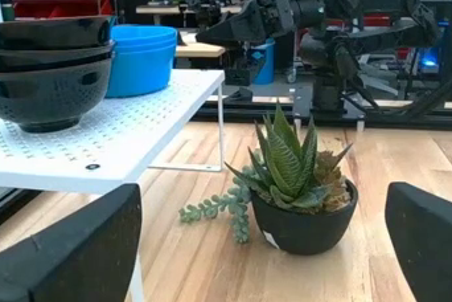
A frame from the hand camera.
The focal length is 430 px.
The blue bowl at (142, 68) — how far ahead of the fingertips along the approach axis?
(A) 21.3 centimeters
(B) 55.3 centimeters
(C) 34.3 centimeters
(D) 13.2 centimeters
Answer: (C)
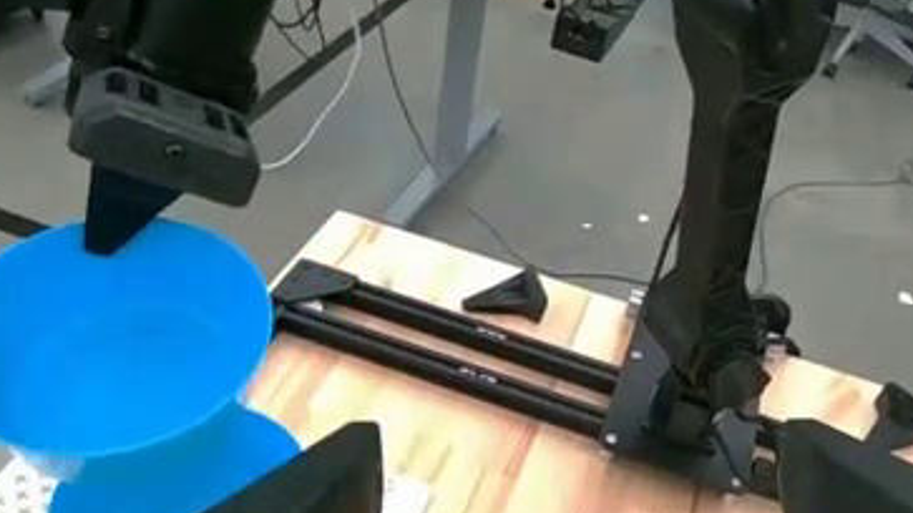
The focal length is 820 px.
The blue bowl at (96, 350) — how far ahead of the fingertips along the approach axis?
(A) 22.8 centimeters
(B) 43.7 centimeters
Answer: (A)
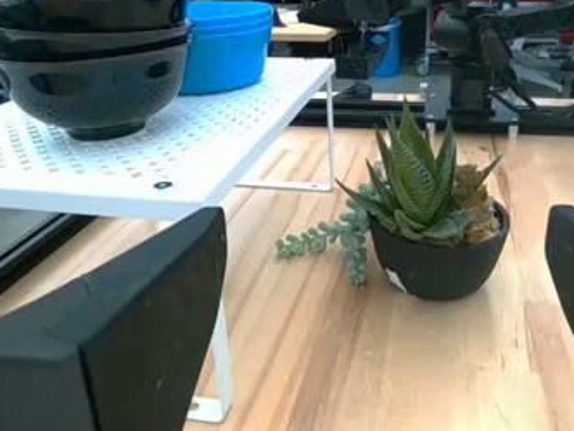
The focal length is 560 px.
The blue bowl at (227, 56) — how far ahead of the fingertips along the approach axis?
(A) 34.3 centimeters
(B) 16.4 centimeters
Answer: (A)
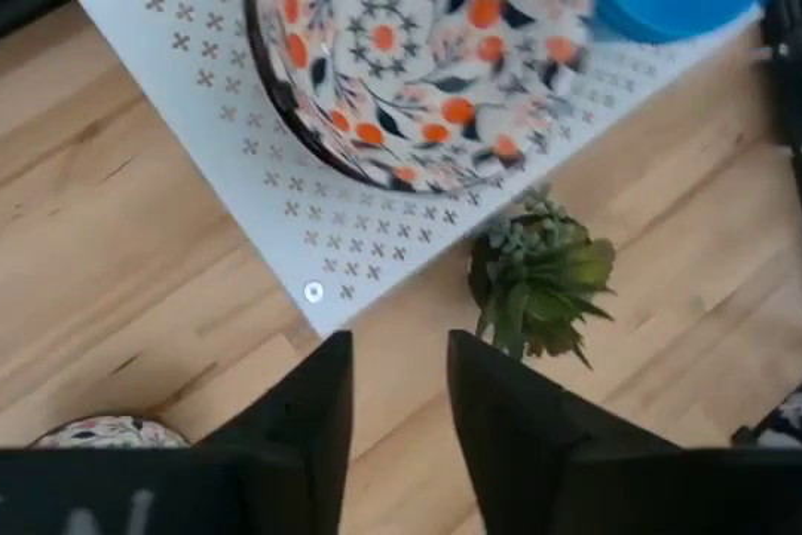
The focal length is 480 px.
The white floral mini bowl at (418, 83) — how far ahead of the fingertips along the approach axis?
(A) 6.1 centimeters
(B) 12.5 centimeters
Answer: (B)
